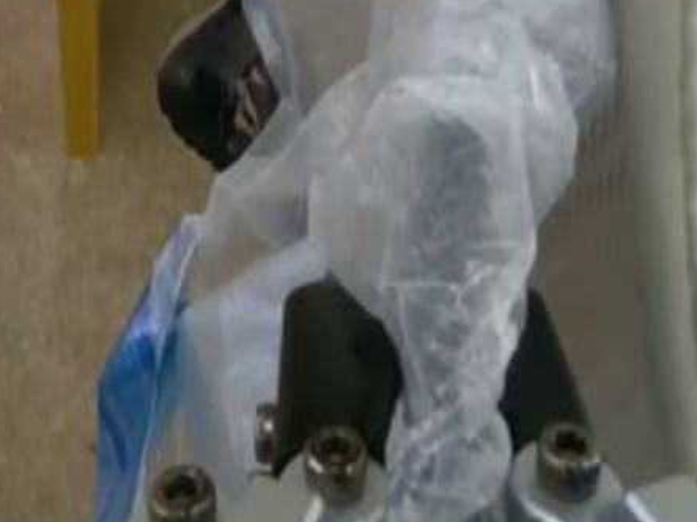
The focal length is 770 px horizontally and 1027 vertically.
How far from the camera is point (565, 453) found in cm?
10.0

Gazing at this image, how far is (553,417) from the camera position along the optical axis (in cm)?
10.7

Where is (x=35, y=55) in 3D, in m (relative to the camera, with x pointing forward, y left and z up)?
(0.673, 0.275, 0.136)

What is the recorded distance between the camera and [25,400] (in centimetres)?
47.8

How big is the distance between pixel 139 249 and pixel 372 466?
49.3cm

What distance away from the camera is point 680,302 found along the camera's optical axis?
111 mm

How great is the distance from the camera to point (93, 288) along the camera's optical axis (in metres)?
0.54

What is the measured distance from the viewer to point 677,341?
0.11 meters

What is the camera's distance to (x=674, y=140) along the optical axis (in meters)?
0.11

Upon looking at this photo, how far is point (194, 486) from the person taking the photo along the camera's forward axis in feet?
0.32

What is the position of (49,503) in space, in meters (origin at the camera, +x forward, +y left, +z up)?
(0.442, 0.173, -0.105)

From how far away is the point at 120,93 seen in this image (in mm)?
663

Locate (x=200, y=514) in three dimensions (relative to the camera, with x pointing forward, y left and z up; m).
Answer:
(0.093, 0.018, -0.023)
